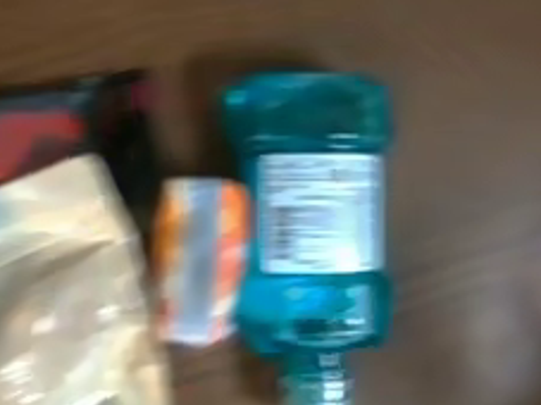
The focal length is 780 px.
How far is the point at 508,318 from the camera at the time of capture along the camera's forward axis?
44.7 centimetres

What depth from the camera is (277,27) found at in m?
0.406

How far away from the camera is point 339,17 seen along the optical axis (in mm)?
417

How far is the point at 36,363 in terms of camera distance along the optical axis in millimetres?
333

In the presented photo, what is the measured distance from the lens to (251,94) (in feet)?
1.223

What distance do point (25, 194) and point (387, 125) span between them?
0.583 ft

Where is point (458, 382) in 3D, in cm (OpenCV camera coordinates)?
(10.2, 9.9, 43.8)

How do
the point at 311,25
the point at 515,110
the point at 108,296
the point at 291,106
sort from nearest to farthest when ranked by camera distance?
the point at 108,296, the point at 291,106, the point at 311,25, the point at 515,110

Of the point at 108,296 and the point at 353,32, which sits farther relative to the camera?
the point at 353,32

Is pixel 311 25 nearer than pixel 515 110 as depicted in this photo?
Yes

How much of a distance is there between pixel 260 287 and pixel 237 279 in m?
0.015

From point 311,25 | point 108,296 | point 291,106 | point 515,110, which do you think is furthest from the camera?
point 515,110

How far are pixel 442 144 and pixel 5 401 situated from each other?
26.3 centimetres

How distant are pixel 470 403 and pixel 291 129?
0.191m

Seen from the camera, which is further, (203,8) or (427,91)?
(427,91)

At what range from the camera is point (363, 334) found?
379 millimetres

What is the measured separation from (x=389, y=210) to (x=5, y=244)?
202 mm

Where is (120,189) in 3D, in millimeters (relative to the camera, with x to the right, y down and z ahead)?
(-73, -6, 368)

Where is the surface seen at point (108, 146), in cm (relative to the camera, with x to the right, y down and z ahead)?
(-7.9, -2.7, 36.7)

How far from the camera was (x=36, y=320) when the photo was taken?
13.20 inches

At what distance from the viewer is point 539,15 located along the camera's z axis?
0.453m

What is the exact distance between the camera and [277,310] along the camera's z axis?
1.211 feet

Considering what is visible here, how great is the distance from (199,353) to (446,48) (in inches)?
8.37
